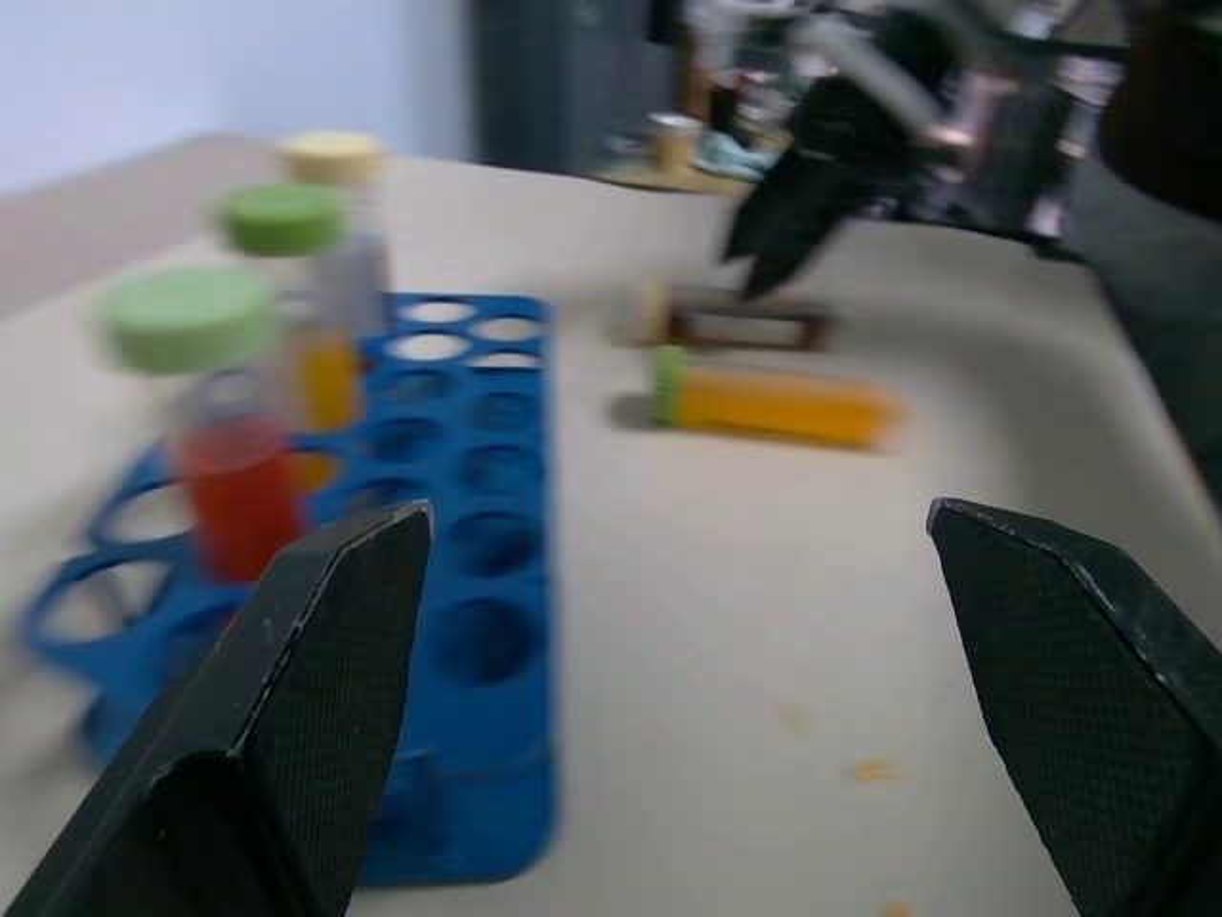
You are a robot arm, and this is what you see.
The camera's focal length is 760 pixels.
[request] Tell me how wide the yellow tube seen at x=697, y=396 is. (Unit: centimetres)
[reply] 3.0
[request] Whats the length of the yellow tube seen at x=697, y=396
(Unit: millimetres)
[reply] 107
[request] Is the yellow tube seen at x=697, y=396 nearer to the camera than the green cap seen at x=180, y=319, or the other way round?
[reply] green cap
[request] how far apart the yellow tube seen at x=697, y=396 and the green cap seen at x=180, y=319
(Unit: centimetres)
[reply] 21.8
